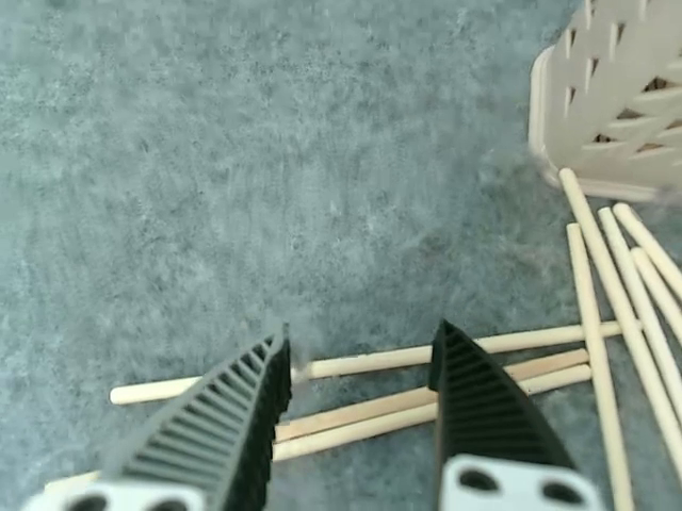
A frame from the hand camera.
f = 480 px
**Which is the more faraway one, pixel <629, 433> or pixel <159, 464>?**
pixel <629, 433>

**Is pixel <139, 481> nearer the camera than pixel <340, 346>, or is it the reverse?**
pixel <139, 481>

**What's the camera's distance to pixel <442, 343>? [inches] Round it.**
5 inches

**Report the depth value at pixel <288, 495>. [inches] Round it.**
6 inches

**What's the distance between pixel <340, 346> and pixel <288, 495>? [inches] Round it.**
2 inches

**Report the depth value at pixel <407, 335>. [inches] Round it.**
7 inches

